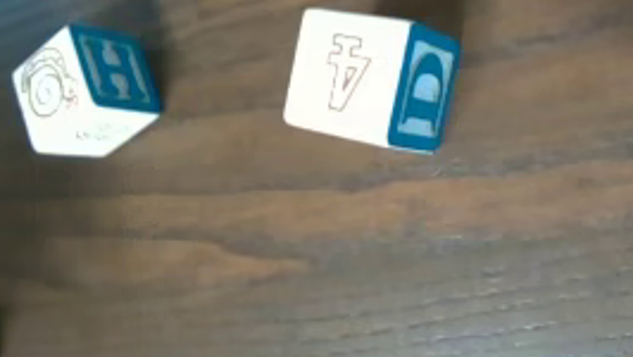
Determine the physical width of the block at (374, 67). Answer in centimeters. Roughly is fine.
3 cm
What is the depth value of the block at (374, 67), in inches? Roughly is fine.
7 in
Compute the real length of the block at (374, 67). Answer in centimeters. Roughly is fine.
4 cm
